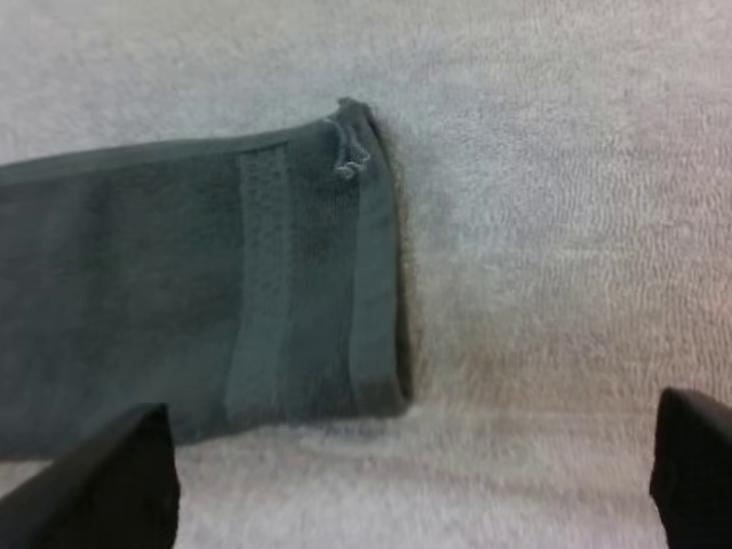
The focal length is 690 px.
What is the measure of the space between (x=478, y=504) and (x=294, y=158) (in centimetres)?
16.9

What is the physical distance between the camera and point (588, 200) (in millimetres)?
287

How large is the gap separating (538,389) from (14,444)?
0.237 m

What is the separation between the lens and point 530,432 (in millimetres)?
276

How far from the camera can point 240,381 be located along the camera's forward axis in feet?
0.984

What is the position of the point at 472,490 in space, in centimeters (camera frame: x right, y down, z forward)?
(3.9, 8.1, 27.7)

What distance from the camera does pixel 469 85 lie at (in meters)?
0.308

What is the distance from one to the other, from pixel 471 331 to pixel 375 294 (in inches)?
1.70

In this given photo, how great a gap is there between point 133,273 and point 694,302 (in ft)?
0.796

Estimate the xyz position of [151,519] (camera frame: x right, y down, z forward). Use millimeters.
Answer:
(-31, 33, 98)

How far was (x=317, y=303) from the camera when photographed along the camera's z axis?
11.84 inches

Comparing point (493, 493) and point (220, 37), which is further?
point (220, 37)

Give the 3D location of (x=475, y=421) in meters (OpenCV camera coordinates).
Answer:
(0.041, 0.055, 0.282)

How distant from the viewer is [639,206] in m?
0.282

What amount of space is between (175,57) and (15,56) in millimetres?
94

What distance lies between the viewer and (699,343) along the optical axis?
0.268 metres

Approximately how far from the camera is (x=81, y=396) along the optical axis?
0.319m

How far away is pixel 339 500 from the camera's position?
0.289 metres

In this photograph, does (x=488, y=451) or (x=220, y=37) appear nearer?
(x=488, y=451)

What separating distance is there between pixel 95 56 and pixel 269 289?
16.0 cm
